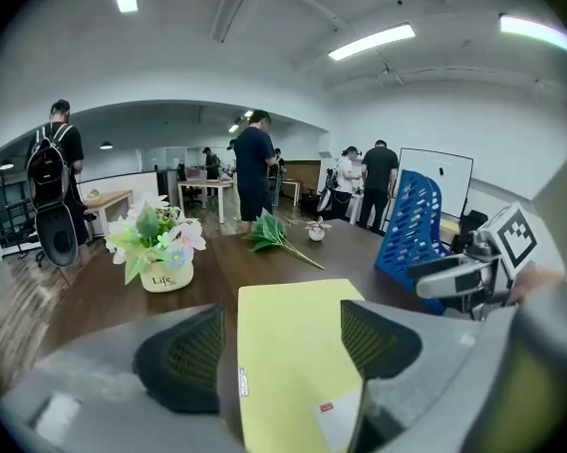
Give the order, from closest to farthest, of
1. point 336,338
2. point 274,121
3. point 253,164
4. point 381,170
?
point 336,338
point 253,164
point 381,170
point 274,121

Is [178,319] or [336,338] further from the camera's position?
[336,338]

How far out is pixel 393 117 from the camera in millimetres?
2016

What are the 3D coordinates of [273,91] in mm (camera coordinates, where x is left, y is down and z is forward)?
(178, -2512, 2229)

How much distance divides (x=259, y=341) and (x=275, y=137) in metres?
6.064

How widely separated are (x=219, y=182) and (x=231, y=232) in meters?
1.040

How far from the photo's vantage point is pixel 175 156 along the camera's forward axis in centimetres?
424.0

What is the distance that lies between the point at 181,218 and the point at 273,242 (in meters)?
0.284

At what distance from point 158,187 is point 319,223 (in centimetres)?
258.4

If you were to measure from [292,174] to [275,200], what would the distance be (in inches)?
50.60

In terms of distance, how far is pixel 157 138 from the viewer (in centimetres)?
368.8

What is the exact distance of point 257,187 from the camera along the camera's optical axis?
1425mm

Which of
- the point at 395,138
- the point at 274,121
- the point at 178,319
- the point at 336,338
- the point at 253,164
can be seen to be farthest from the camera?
the point at 274,121

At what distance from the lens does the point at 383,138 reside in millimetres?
2281

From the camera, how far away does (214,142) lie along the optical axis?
4.775m

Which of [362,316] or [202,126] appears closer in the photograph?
[362,316]

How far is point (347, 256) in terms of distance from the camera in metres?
0.489

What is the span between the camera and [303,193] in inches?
151.26

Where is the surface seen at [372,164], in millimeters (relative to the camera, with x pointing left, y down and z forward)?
(-1224, -856, 1824)

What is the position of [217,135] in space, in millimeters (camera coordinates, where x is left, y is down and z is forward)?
(2381, -3311, 4734)

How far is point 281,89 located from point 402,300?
344.8cm

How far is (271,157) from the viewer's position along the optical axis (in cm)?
133.3

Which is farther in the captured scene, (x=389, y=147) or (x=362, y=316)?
(x=389, y=147)
